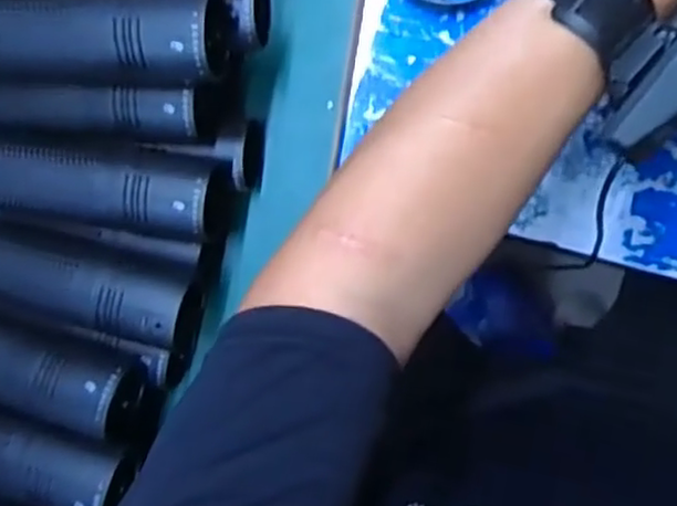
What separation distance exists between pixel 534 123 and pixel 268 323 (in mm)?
155

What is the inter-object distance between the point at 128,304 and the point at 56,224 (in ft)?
0.234

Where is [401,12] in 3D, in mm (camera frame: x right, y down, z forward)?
(48, -184, 573)

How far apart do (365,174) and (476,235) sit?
6.2cm

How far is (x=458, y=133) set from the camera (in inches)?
13.42

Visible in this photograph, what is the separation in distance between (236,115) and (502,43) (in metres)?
0.250

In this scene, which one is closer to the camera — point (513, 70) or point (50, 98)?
point (513, 70)

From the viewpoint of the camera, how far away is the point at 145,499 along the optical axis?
307mm

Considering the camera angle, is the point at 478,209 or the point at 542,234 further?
the point at 542,234

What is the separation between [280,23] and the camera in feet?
1.872

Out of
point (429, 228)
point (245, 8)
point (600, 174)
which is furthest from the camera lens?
point (600, 174)

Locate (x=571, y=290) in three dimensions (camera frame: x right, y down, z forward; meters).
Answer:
(0.359, 0.057, 1.174)

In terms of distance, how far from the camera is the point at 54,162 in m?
0.484

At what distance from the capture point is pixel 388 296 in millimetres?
343

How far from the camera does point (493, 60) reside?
358mm

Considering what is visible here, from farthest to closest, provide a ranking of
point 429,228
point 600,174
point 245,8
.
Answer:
1. point 600,174
2. point 245,8
3. point 429,228

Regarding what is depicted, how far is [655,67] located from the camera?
1.166ft

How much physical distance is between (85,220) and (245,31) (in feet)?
0.522

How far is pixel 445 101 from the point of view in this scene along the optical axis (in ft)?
1.161

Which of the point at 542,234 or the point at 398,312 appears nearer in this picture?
the point at 398,312

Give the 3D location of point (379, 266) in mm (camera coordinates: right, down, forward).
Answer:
(19, 6, 339)

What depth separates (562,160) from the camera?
0.552 metres

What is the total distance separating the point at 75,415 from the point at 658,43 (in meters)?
0.398
